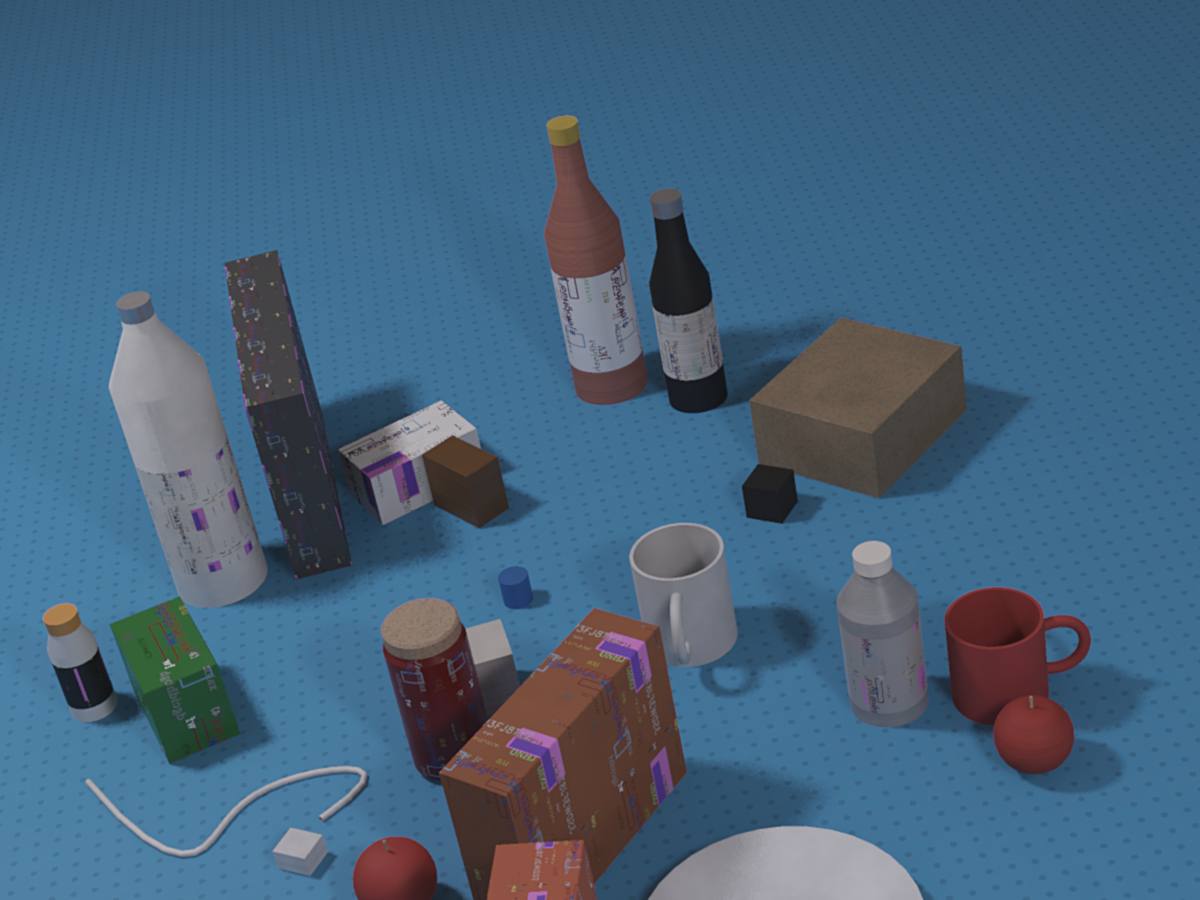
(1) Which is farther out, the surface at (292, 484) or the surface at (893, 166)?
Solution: The surface at (893, 166) is further away.
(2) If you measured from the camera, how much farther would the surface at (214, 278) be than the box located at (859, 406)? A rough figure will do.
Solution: by 0.6 m
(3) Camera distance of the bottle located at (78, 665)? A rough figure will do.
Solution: The depth is 2.0 m.
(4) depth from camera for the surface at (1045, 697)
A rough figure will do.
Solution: Somewhere near 1.8 m.
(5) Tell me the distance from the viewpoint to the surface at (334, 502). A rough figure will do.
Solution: Roughly 2.1 m.
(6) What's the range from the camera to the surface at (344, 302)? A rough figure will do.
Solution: 2.6 m, roughly.
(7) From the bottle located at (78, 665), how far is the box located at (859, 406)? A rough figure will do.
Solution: Best guess: 0.7 m.
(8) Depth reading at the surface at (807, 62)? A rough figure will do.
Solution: 2.9 m or so.
